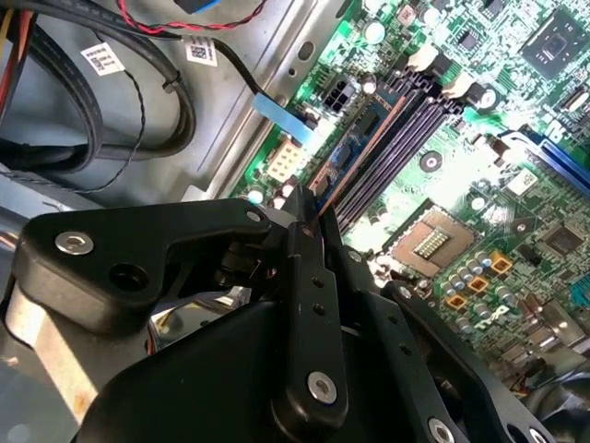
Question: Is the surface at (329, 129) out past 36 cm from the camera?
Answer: no

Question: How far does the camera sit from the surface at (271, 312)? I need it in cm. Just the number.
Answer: 8.4

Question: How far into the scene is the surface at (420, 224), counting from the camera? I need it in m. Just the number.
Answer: 0.213

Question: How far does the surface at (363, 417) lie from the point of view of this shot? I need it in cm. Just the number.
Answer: 6.7

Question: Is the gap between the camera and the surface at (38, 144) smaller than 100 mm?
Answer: no

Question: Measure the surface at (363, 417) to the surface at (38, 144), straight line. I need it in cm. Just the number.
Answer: 21.7

